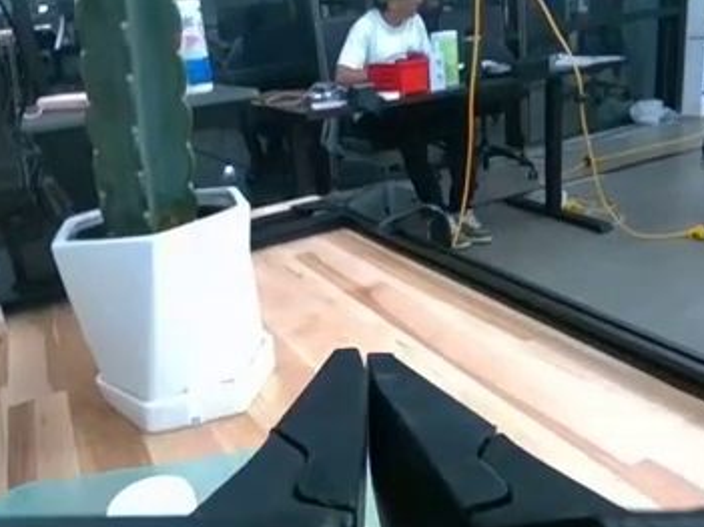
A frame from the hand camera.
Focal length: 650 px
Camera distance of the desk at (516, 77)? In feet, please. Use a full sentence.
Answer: The desk at (516, 77) is at a depth of 9.5 ft.
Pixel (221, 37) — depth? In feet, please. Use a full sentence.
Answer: The estimated depth of pixel (221, 37) from the camera is 11.3 ft.
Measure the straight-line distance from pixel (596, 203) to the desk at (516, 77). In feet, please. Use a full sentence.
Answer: Pixel (596, 203) and the desk at (516, 77) are 3.3 ft apart.
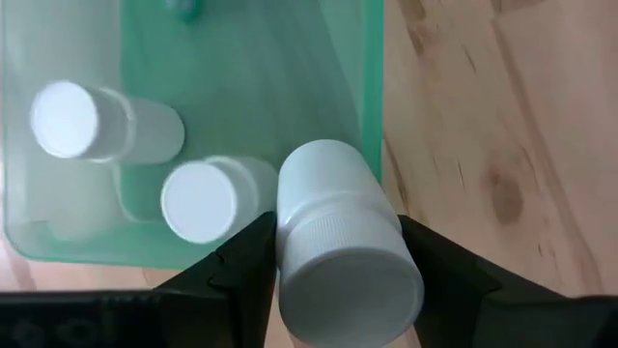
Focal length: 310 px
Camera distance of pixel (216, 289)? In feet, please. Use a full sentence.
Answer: Pixel (216, 289) is at a depth of 0.2 ft.
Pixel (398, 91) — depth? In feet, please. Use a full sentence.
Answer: The estimated depth of pixel (398, 91) from the camera is 0.7 ft.
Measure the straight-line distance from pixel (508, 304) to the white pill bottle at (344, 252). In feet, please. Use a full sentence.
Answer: Pixel (508, 304) and the white pill bottle at (344, 252) are 0.1 ft apart.
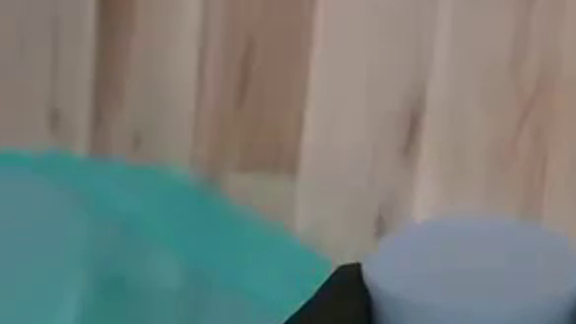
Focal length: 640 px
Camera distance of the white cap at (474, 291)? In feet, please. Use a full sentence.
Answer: The white cap at (474, 291) is at a depth of 0.3 ft.
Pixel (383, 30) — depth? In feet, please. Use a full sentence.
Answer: The estimated depth of pixel (383, 30) from the camera is 0.7 ft.
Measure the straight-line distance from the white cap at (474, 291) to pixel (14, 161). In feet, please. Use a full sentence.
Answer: The white cap at (474, 291) and pixel (14, 161) are 0.7 ft apart.
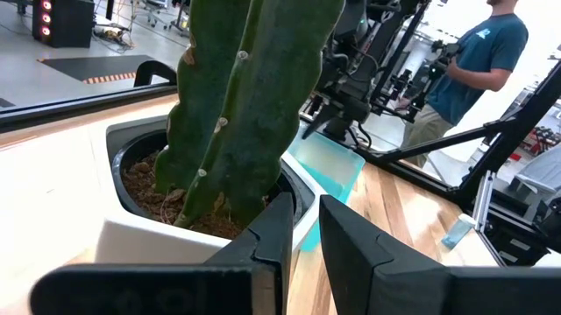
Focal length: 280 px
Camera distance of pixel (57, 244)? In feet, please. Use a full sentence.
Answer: Pixel (57, 244) is at a depth of 0.8 ft.
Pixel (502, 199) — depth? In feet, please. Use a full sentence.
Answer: The estimated depth of pixel (502, 199) from the camera is 6.4 ft.
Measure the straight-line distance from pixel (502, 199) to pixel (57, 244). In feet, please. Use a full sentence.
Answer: Pixel (502, 199) and pixel (57, 244) are 8.0 ft apart.
